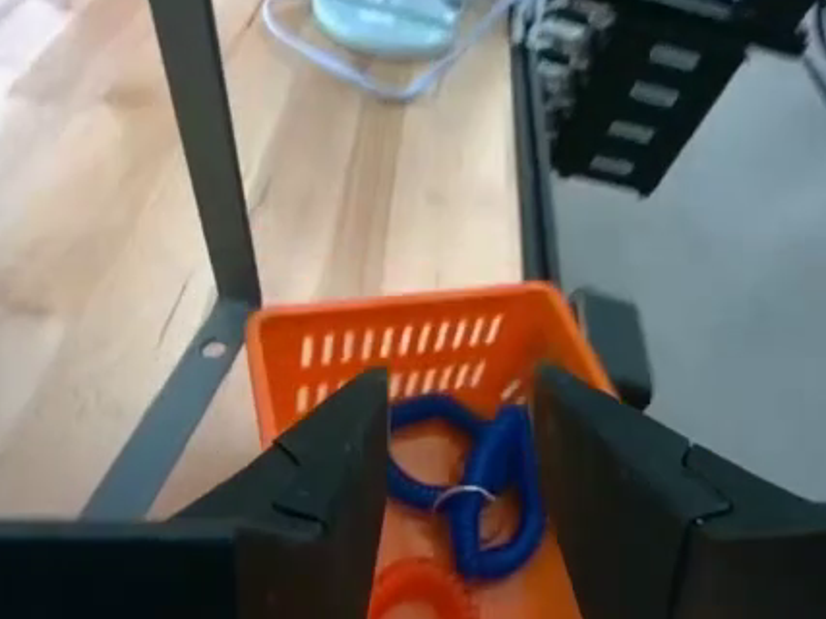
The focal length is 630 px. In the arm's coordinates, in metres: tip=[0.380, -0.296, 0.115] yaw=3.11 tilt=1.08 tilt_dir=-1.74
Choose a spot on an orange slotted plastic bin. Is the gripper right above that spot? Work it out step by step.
Orange slotted plastic bin: pixel (413, 343)
Where the gripper would land: (342, 588)
Gap right in the image ~ 0.014 m
Gap up in the image ~ 0.071 m
Image right, in the arm's axes = (cos(yaw), sin(yaw)) = (cos(3.11), sin(3.11)) = (-1.000, 0.032)
Image up, in the arm's axes = (-sin(yaw), cos(yaw)) = (-0.032, -1.000)
Move = gap right * image right + gap up * image up = 0.014 * (-1.000, 0.032) + 0.071 * (-0.032, -1.000) = (-0.016, -0.071) m
Target = tip + move = (0.380, -0.296) + (-0.016, -0.071) = (0.364, -0.367) m
Distance to move = sqrt((-0.016)**2 + (-0.071)**2) = 0.073 m
Lined up (within 0.02 m)? 0.073 >= 0.02, so no
